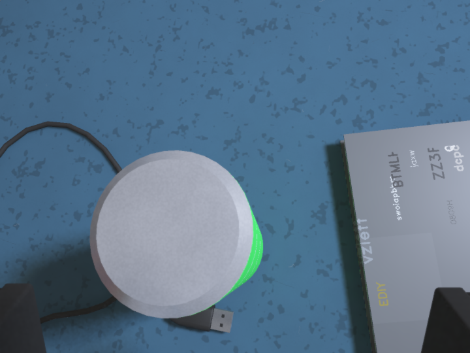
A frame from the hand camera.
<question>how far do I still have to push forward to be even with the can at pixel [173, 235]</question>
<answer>3.8 centimetres</answer>
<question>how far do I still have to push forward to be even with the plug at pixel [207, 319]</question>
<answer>12.0 centimetres</answer>
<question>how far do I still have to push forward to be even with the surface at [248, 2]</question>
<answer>24.4 centimetres</answer>
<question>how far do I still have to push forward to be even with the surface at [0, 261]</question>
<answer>15.7 centimetres</answer>
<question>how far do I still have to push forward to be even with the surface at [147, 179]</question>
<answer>4.8 centimetres</answer>
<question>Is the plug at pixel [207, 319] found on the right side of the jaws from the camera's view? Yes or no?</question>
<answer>no</answer>
